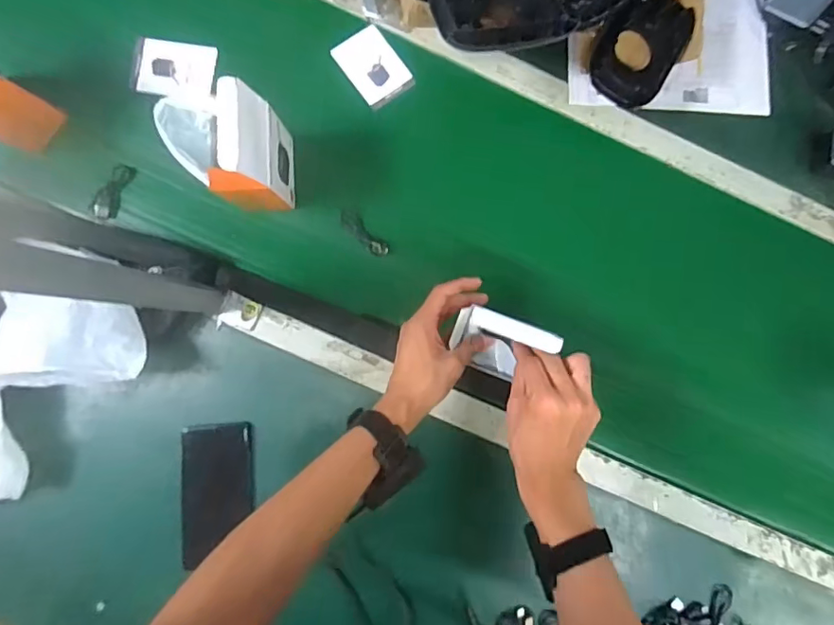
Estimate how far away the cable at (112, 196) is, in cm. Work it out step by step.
Edge pixels: (125, 164), (97, 220)
True span across the view ≈ 7.7 cm
Span in the image = √((125 − 97)² + (220 − 164)²) = 63 px
Focal length ≈ 530 px
Depth = focal length × true span ÷ span in the image = 530 × 7.7 ÷ 63 = 64.8 cm
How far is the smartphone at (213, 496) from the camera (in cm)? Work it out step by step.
Edge pixels: (193, 426), (193, 570)
True span across the view ≈ 16.8 cm
Span in the image = 570 − 426 = 144 px
Depth = focal length × true span ÷ span in the image = 530 × 16.8 ÷ 144 = 61.8 cm
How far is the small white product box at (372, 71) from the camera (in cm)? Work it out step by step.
Edge pixels: (350, 36), (396, 96)
True span across the view ≈ 10.2 cm
Span in the image = √((396 − 350)² + (96 − 36)²) = 76 px
Depth = focal length × true span ÷ span in the image = 530 × 10.2 ÷ 76 = 71.1 cm
